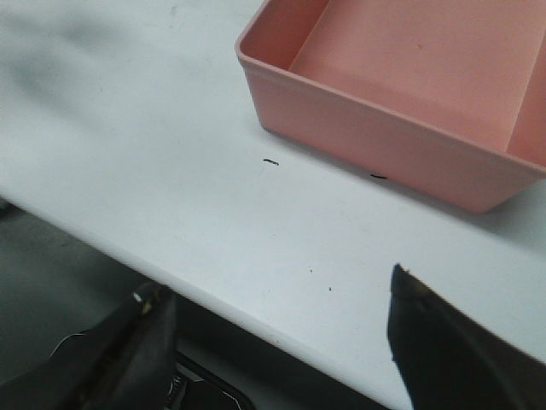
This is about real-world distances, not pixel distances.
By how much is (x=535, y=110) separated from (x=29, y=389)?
409 mm

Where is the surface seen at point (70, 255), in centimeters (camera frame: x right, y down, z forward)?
(-56.0, 17.0, 118.6)

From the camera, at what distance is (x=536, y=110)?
1.181 feet

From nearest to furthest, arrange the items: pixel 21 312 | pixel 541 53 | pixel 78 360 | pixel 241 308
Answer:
pixel 78 360
pixel 241 308
pixel 541 53
pixel 21 312

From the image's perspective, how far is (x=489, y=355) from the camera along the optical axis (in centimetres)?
7.4

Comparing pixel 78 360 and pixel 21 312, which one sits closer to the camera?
pixel 78 360

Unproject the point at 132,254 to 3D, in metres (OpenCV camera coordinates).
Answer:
(-0.116, 0.050, 0.355)

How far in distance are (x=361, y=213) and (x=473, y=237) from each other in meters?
0.092

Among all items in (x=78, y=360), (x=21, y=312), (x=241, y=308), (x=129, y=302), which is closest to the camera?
(x=78, y=360)

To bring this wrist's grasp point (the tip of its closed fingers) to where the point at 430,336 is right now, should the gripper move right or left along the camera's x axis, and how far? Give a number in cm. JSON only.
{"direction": "right", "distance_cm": 3.0}

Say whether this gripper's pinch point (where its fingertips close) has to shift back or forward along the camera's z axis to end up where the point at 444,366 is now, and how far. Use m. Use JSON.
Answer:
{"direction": "back", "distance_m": 0.035}

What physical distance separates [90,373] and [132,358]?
0.017m

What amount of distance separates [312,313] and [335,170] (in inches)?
5.05

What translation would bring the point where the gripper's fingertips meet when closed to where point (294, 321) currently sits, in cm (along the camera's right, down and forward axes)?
(1.6, 6.7, 21.2)

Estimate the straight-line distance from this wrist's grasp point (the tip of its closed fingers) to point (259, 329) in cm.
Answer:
22.5

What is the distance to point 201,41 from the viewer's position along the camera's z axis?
45.0cm

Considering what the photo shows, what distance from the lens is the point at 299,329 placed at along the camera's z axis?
1.071ft

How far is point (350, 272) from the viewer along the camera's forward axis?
0.343 m

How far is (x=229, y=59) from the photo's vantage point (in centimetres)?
43.9

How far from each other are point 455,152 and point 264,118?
0.166 metres

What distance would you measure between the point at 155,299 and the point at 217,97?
1.122 feet

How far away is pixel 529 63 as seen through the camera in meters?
0.418

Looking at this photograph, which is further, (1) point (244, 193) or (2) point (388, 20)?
(2) point (388, 20)

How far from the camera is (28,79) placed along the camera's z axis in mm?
436

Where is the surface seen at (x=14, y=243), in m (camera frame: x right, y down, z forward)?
(-0.731, 0.137, 1.210)

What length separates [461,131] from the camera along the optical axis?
0.391 m

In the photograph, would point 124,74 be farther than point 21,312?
No
